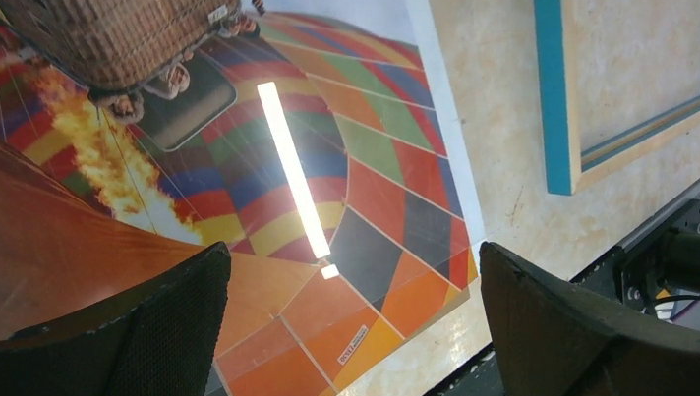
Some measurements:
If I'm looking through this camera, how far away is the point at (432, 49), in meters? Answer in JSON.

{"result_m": 0.246}

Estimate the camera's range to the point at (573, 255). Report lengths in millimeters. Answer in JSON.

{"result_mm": 375}

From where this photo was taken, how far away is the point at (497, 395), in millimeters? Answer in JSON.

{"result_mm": 335}

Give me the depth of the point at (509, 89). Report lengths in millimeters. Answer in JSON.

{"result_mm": 298}

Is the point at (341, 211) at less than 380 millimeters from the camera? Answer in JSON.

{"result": true}

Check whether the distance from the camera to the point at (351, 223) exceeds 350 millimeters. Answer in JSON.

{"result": false}

